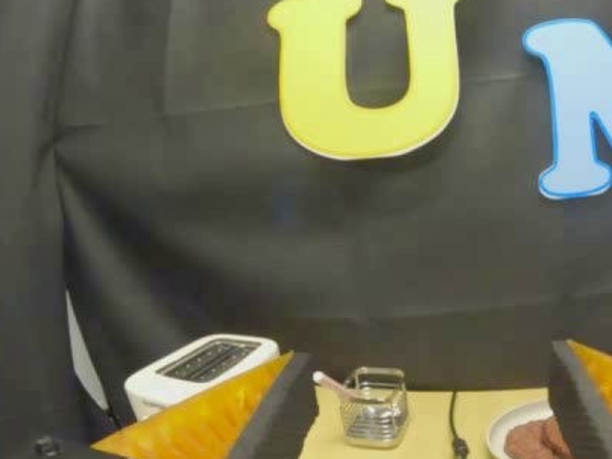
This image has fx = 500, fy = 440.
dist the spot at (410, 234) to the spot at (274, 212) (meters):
0.240
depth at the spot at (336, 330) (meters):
0.844
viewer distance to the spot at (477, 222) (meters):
0.740
